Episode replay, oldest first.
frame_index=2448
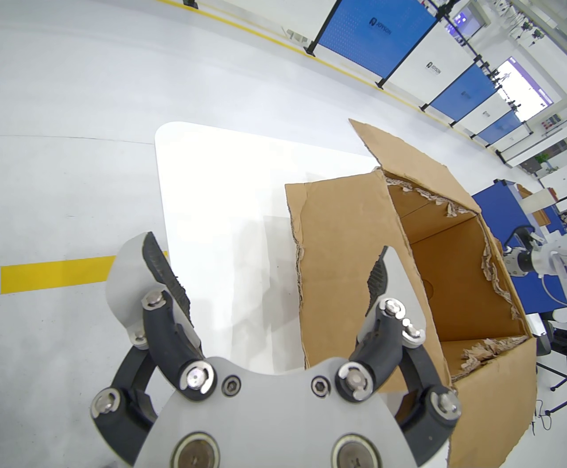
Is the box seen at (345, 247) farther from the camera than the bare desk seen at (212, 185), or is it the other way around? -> bare desk
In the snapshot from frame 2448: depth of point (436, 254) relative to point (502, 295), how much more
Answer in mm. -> 113
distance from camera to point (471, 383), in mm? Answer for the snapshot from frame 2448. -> 187
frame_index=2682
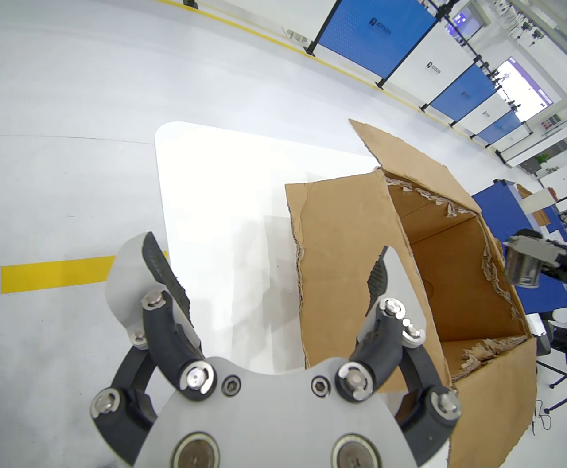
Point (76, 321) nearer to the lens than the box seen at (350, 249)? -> Nope.
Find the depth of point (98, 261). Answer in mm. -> 774
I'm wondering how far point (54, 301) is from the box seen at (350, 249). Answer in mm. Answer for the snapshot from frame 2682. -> 962
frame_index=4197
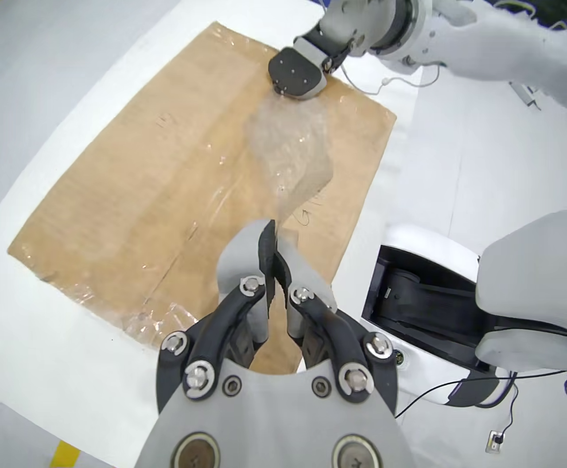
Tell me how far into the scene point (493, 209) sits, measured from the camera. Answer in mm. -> 1359
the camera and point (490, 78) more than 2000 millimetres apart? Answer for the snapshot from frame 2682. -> Yep.
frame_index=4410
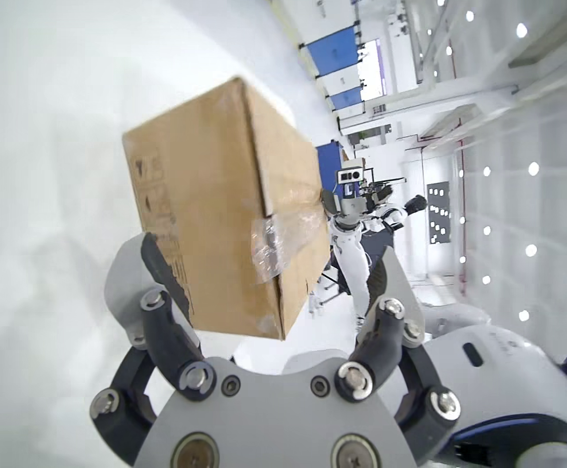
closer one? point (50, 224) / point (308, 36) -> point (50, 224)
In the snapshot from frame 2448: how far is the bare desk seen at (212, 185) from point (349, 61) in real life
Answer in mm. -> 3648
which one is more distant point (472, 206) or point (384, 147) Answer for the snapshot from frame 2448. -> point (472, 206)
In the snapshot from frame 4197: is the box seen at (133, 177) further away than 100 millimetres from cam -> Yep.
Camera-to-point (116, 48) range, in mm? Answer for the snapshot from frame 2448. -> 1234
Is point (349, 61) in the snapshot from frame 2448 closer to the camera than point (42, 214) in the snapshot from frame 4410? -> Nope.
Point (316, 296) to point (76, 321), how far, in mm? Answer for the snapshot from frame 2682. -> 875
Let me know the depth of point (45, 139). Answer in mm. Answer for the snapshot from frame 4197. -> 338
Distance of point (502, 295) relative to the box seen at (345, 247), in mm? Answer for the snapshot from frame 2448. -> 337
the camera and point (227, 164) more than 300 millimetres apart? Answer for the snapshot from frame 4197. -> Nope.
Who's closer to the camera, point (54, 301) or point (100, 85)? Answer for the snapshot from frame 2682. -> point (54, 301)
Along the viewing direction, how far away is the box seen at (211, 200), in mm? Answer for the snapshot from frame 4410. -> 196
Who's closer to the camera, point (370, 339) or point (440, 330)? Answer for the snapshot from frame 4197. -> point (370, 339)
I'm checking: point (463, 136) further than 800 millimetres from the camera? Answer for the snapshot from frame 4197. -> Yep.
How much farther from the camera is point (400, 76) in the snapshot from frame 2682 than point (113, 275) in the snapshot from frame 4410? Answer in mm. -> 3142
